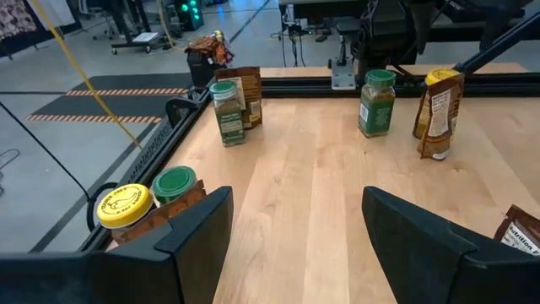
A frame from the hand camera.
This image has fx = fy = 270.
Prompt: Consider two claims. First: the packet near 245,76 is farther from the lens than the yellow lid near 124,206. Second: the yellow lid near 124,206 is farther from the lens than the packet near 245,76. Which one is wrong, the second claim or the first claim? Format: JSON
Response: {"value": "the second claim"}

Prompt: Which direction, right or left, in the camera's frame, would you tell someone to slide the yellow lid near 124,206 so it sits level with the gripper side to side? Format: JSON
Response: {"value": "right"}

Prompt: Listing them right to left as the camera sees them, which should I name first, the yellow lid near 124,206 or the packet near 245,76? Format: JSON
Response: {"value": "the packet"}

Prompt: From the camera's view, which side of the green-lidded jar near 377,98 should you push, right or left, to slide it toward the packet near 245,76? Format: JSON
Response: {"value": "right"}

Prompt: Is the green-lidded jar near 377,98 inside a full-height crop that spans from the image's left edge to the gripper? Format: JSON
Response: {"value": "no"}

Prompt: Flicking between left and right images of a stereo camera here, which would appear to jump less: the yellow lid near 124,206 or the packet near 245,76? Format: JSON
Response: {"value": "the packet"}

